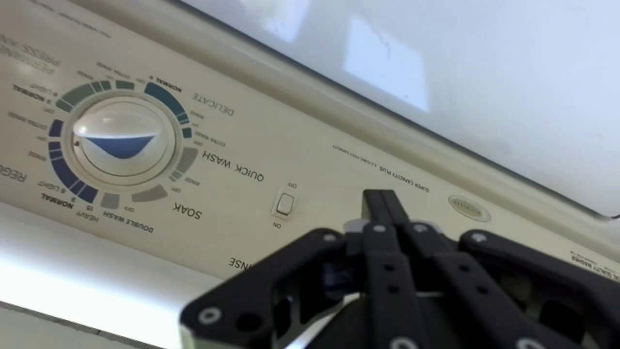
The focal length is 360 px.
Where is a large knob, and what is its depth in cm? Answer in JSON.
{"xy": [123, 132], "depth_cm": 21.8}
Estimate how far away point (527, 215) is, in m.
0.37
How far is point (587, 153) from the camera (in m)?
0.32
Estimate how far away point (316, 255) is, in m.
0.11
